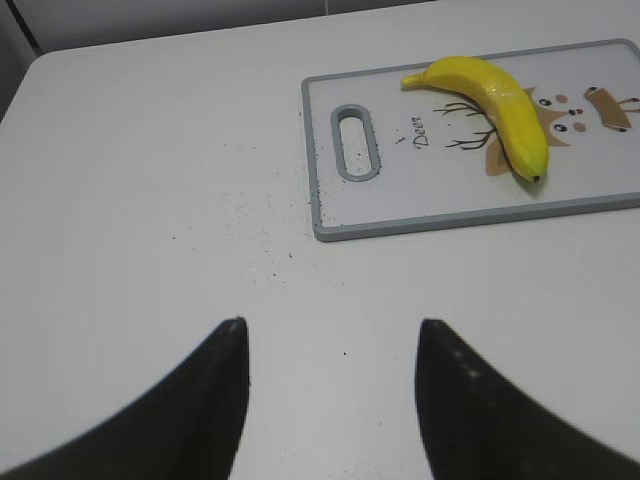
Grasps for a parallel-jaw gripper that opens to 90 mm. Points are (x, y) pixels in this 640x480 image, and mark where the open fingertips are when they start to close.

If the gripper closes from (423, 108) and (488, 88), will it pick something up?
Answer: No

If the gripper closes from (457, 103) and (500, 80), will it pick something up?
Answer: Yes

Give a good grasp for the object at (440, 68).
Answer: [[483, 143], [542, 122]]

